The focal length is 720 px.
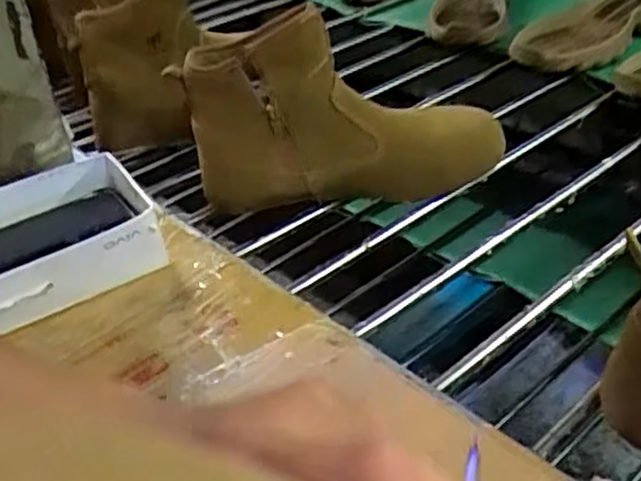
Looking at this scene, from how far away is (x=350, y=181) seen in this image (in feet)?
2.107

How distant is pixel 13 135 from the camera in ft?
1.715

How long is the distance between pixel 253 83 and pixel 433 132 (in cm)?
15.4

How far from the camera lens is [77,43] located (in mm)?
661

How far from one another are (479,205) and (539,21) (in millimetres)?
286

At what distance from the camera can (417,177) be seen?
25.46 inches

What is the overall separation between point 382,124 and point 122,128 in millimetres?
283

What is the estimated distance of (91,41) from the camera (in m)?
0.677

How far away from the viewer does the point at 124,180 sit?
1.747ft

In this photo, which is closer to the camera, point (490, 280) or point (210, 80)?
point (210, 80)

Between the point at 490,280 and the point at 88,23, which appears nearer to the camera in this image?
the point at 88,23

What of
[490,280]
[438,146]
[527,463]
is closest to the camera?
[527,463]

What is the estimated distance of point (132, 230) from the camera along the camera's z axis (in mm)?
474

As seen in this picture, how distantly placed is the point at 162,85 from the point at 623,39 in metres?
0.575

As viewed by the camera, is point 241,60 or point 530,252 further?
point 530,252

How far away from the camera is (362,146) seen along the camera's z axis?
1.988 feet

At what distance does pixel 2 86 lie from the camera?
0.508 metres

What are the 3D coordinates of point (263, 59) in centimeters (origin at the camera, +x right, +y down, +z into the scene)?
(-4.3, -13.8, 54.7)

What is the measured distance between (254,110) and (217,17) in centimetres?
53.4

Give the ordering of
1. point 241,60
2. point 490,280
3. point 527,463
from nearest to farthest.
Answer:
point 527,463, point 241,60, point 490,280

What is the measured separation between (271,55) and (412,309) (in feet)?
1.683

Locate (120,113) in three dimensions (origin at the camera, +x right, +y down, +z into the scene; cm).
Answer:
(-19.6, -12.4, 70.4)

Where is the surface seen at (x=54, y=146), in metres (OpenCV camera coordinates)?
(-0.196, -0.070, 0.531)
